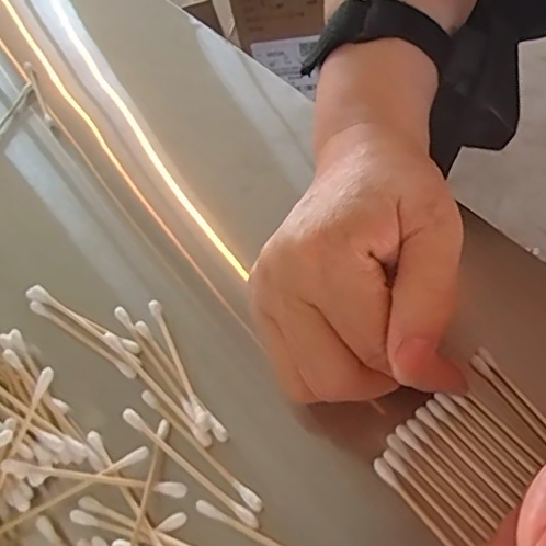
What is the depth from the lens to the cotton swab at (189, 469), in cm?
24.7
